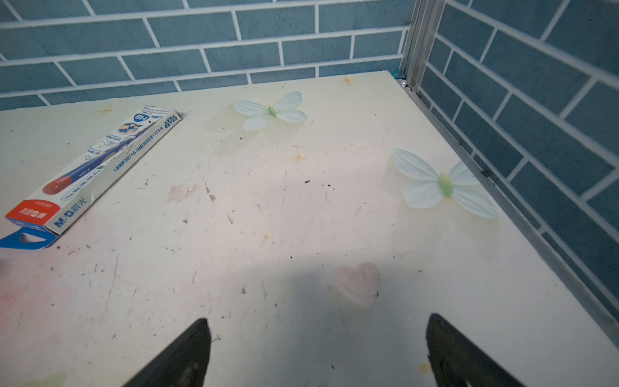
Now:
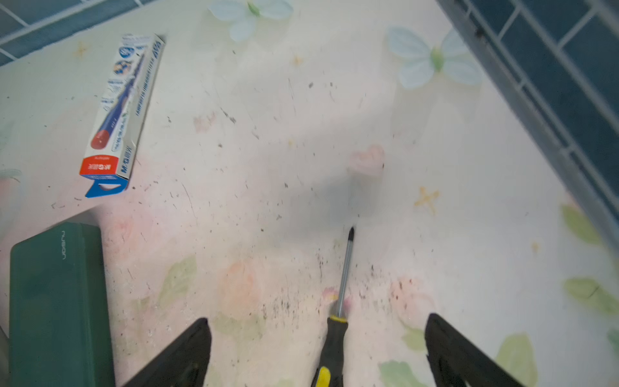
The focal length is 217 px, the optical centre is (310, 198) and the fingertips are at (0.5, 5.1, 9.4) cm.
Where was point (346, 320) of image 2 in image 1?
out of view
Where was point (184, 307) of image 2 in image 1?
out of view
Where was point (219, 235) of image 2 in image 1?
[122, 347]
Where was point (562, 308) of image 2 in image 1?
out of view
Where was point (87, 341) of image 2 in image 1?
out of view
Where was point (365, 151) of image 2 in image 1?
[355, 269]
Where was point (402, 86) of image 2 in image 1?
[407, 204]
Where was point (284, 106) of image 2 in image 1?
[273, 196]
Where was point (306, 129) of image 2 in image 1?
[290, 225]
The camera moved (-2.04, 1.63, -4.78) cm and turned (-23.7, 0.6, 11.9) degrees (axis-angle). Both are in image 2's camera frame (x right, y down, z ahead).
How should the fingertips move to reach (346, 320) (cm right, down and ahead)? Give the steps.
Same point in image 1: out of view, so can't triangulate
Estimated depth ≈ 18.5 cm
Right of the camera ≈ 3.1 cm
Down from the camera ≈ 9.7 cm
Offset = (right, down, depth) - fingertips = (3.1, 9.7, 18.5) - (0.5, 5.1, 9.4) = (2.6, 4.6, 9.1) cm
Between the fingers? no
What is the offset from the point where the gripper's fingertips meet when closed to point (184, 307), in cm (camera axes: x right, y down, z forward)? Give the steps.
Same point in image 1: out of view, so can't triangulate
Estimated depth ≈ 21.0 cm
Right of the camera ≈ -12.2 cm
Down from the camera ≈ 9.8 cm
Offset = (right, down, depth) - fingertips = (-12.2, 9.8, 21.0) - (0.5, 5.1, 9.4) = (-12.7, 4.7, 11.6) cm
Between the fingers? no
